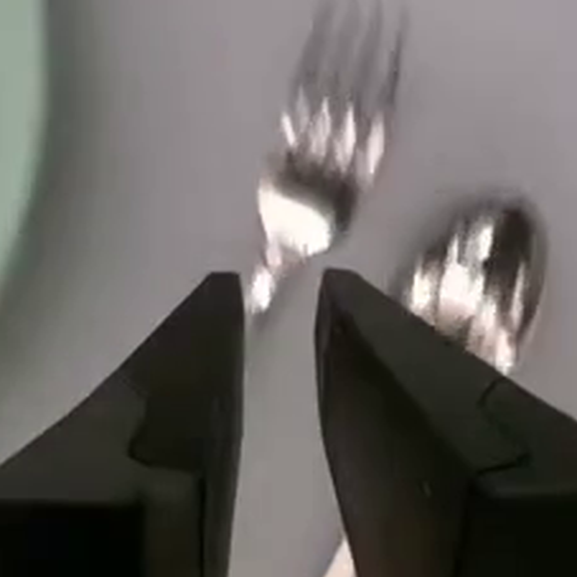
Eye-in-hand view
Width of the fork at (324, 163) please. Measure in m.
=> 0.025 meters
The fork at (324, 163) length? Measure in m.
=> 0.073 meters
